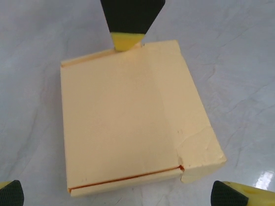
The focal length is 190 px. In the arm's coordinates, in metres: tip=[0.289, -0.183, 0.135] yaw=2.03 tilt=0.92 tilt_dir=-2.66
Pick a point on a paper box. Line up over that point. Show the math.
Paper box: at (123, 118)
Spot straight below the gripper: (121, 204)
Offset right in the picture ≈ 0.004 m
Offset up in the picture ≈ 0.074 m
Picture right, in the arm's axes = (cos(yaw), sin(yaw)) = (cos(2.03), sin(2.03)) = (-0.443, 0.896)
Picture up, in the arm's axes = (-sin(yaw), cos(yaw)) = (-0.896, -0.443)
Move = offset right × picture right + offset up × picture up = 0.004 × (-0.443, 0.896) + 0.074 × (-0.896, -0.443) = (-0.068, -0.029) m
Target = tip + move = (0.289, -0.183) + (-0.068, -0.029) = (0.221, -0.212) m
Distance to move = √((-0.068)² + (-0.029)²) = 0.074 m
Already lined up (within 0.02 m)? 0.074 ≥ 0.02, so no
